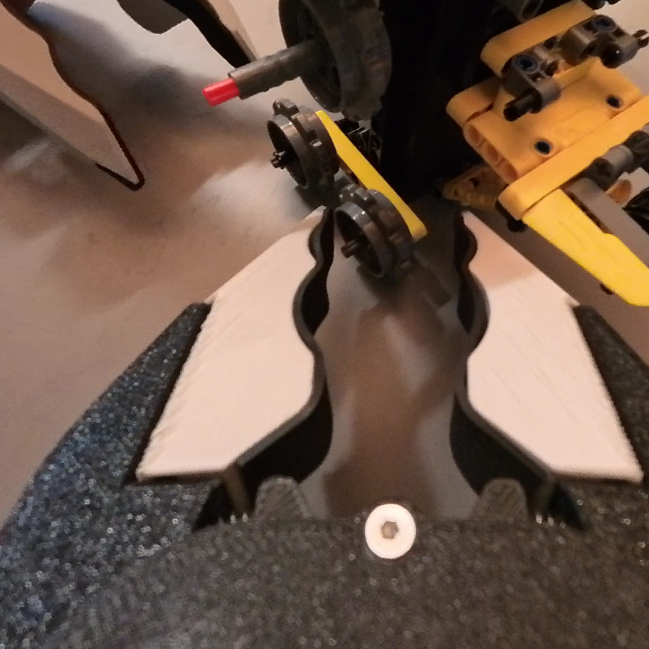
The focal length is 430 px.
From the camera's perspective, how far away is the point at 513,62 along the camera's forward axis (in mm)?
95

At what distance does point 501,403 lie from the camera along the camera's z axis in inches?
2.80

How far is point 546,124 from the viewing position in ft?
0.351

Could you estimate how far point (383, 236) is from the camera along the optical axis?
0.472 ft

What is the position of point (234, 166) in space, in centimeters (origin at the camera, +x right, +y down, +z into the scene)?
(-3.9, -7.3, 19.7)

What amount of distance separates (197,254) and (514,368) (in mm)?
144

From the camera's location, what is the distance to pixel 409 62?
109 millimetres

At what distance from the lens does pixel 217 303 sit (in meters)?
0.099

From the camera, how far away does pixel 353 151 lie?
161 mm

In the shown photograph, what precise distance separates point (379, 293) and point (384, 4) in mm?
103

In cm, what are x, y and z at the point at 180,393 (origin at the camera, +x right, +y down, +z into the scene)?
(-2.3, 1.0, 8.2)

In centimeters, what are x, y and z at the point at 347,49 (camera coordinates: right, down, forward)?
(0.5, -6.4, 9.2)

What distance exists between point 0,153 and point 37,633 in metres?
0.212

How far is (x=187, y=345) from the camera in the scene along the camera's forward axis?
9.0 cm

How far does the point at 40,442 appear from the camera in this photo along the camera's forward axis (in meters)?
0.171
